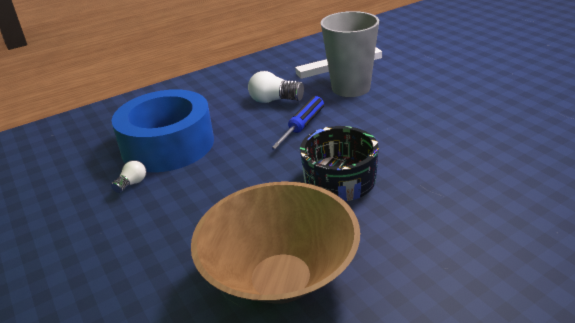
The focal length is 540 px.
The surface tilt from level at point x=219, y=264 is 52 degrees.
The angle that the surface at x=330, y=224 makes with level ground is 52 degrees.
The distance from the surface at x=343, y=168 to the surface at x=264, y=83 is 22.7 cm.
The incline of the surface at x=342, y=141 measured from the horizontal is 87 degrees.
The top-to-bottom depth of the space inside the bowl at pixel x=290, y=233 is 4.9 cm.
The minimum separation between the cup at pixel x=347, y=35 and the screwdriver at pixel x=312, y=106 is 4.2 cm.
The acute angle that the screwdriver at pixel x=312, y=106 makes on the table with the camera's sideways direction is 61 degrees.
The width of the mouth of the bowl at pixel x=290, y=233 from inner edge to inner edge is 12.8 cm.
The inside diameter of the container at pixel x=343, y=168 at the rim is 7.1 cm.
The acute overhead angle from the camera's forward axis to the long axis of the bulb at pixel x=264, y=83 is 65 degrees.
